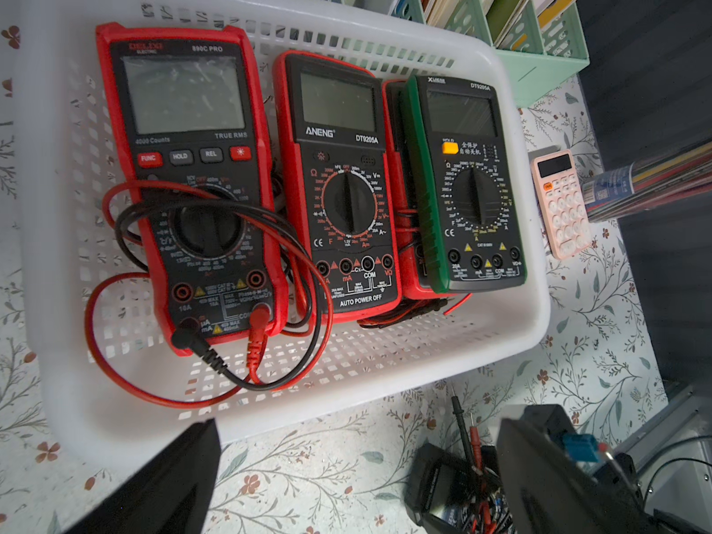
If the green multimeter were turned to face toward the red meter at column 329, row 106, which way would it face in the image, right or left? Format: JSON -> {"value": "left"}
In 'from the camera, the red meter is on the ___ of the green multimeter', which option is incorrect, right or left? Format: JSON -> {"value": "right"}
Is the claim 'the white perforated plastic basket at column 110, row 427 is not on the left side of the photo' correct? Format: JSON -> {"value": "no"}
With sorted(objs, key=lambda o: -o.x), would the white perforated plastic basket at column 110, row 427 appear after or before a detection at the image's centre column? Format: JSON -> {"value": "after"}
